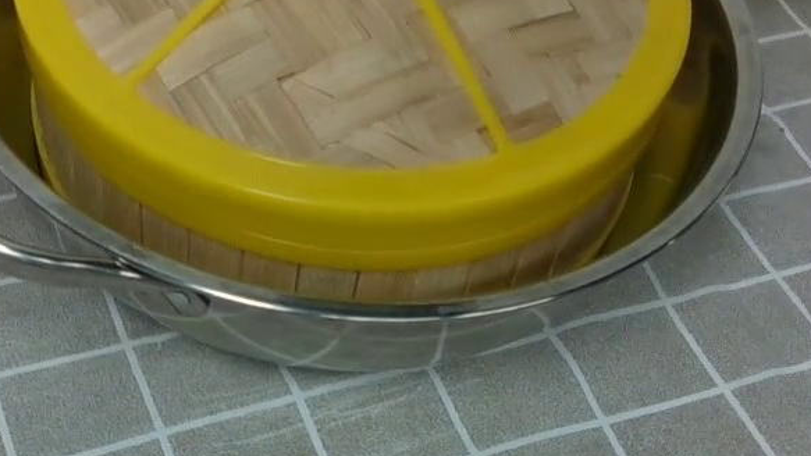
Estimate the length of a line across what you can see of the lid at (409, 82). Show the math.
Physical size ≈ 19.1 cm
Edges: (35, 82), (672, 82)
Apparent size = 672 - 35 = 637 px
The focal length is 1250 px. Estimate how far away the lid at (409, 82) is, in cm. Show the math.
Distance from the camera = focal length × physical size / apparent size = 1250 × 19.1 / 637 = 37.5 cm
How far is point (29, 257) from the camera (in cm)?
33.7
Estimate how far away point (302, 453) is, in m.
0.397
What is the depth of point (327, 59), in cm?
36.1
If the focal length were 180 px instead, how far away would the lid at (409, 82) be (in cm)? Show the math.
Distance from the camera = focal length × physical size / apparent size = 180 × 19.1 / 637 = 5.4 cm
